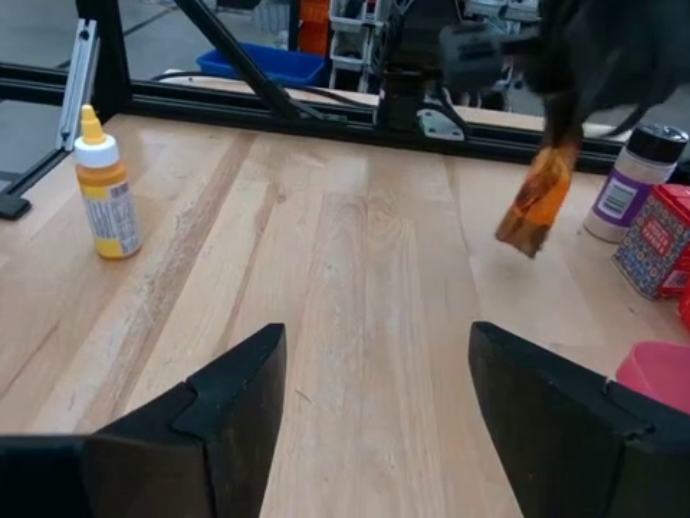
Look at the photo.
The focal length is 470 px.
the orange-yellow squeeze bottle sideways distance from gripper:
left: 7 inches
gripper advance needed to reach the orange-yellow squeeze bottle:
9 inches
